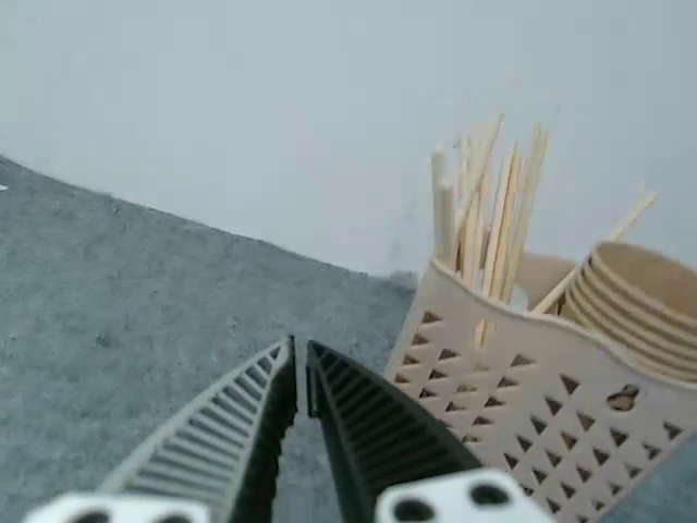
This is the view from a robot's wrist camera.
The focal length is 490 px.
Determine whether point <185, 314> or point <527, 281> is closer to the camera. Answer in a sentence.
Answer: Point <527, 281> is the nearer one.
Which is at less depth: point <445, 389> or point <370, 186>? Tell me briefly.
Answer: Point <445, 389>, it seems.
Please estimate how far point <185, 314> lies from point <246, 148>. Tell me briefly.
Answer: About 0.197 metres, straight-line.
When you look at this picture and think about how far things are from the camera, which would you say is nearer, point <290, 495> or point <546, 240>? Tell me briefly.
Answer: Point <290, 495>, I think.
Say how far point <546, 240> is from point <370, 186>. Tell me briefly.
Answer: approx 0.184 metres
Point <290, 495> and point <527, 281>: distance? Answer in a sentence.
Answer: It comes to 0.198 metres.
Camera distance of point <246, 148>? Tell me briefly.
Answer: Roughly 0.499 metres from the viewpoint.
